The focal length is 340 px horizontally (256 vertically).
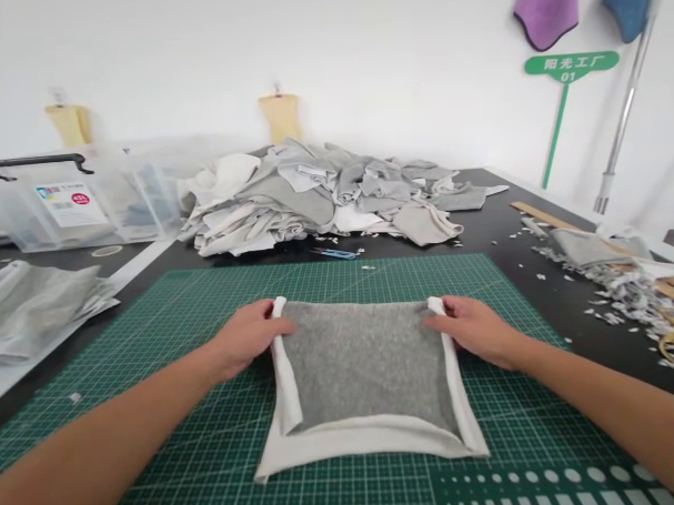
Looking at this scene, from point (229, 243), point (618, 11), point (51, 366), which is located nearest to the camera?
point (51, 366)

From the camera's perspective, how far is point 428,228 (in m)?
0.72

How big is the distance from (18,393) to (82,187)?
568 mm

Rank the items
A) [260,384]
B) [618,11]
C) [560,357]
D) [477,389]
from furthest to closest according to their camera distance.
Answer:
1. [618,11]
2. [260,384]
3. [477,389]
4. [560,357]

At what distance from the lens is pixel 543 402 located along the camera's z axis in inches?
13.91

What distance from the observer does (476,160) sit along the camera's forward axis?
128.7cm

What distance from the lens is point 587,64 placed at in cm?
104.5

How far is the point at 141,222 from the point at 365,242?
66.3 centimetres

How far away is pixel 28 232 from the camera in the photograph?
0.93 m

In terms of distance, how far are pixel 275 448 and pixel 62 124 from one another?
157.8 centimetres

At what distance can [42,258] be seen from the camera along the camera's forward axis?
36.73 inches

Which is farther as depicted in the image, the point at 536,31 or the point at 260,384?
the point at 536,31

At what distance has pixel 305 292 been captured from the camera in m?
0.58

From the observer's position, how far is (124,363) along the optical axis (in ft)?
1.56

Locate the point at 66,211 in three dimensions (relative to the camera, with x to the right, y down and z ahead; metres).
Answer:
(-0.640, -0.133, 0.825)

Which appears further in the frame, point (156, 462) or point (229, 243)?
point (229, 243)

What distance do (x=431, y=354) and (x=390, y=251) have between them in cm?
33.4

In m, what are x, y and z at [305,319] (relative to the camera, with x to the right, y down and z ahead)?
(-0.038, 0.108, 0.444)

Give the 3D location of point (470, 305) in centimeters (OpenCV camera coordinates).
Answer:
(15.3, 7.8, 39.4)

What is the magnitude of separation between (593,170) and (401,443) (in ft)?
5.01

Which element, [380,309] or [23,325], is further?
[23,325]

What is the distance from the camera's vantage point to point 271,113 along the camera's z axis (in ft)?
3.73

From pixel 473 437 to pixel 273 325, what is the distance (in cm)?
22.7
